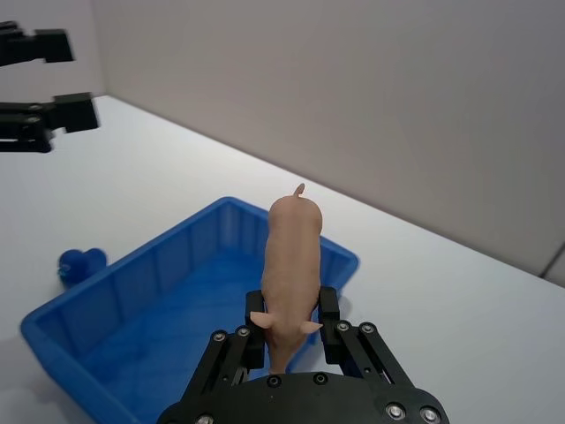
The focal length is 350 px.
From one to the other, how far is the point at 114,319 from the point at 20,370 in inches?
3.22

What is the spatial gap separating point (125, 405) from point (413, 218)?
44.8cm

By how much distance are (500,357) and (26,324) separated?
42.7cm

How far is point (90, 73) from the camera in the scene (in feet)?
2.658

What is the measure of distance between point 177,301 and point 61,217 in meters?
0.229

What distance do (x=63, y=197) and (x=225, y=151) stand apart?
0.941 ft

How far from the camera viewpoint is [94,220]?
0.469 meters

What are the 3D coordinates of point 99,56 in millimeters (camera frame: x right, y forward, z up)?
(-427, 812, 368)

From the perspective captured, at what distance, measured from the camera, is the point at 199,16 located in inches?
24.10

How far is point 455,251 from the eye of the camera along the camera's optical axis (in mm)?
489

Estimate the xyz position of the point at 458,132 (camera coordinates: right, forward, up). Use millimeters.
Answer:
(233, 453, 104)

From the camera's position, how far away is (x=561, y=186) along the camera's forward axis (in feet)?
1.355

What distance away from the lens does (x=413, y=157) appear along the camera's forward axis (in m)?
0.501

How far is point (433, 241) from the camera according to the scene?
503mm

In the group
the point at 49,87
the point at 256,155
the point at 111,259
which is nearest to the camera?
the point at 111,259

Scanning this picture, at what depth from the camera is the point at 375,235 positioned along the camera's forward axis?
502 millimetres

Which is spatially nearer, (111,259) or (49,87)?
(111,259)

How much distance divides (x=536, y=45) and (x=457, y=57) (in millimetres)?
77

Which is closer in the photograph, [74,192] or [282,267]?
[282,267]

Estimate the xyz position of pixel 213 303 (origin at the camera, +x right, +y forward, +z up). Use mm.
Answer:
(-71, 369, -97)

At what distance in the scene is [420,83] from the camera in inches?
17.93

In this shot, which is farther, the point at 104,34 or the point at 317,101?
the point at 104,34

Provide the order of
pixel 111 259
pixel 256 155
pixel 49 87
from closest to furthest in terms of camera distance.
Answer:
pixel 111 259 < pixel 256 155 < pixel 49 87
